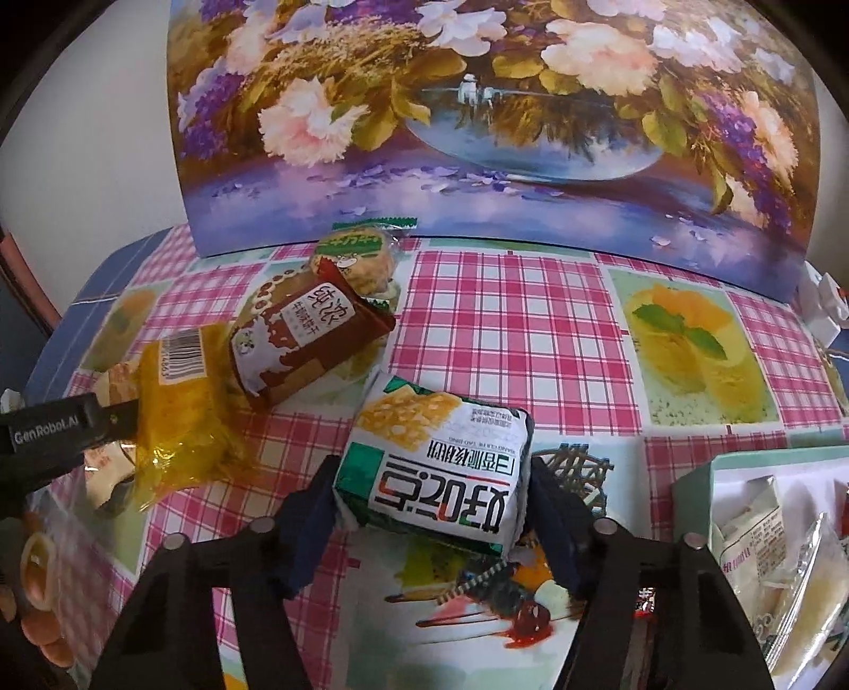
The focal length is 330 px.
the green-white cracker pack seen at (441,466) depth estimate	10.3 cm
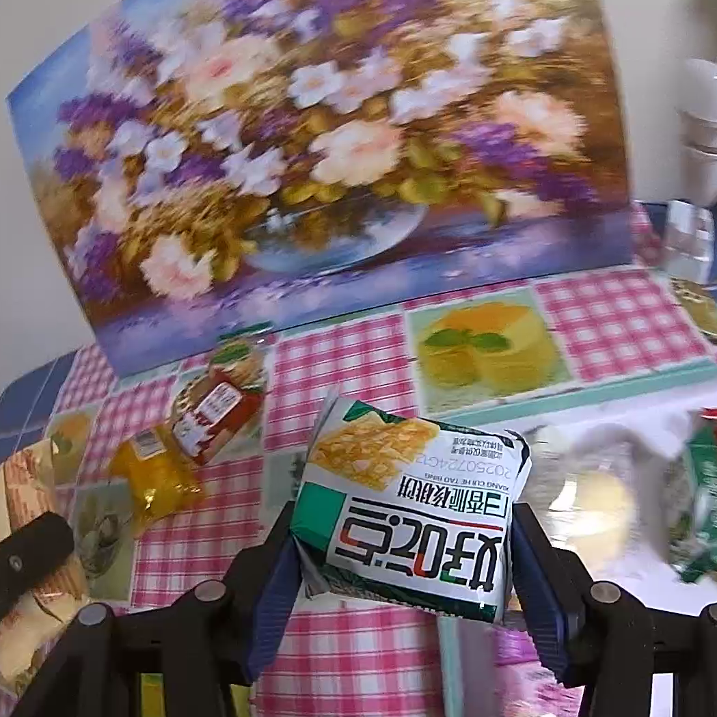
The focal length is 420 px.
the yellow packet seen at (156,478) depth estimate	27.8 cm
